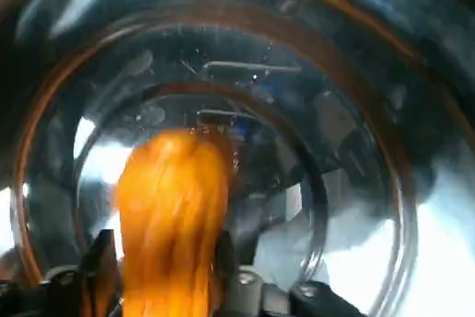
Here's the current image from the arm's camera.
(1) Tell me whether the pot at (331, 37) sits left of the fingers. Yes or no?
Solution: no
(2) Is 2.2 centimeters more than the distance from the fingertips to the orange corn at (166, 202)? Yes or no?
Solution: no
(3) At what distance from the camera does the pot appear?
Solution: ~17.3 centimeters
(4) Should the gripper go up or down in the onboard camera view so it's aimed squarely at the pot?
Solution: up
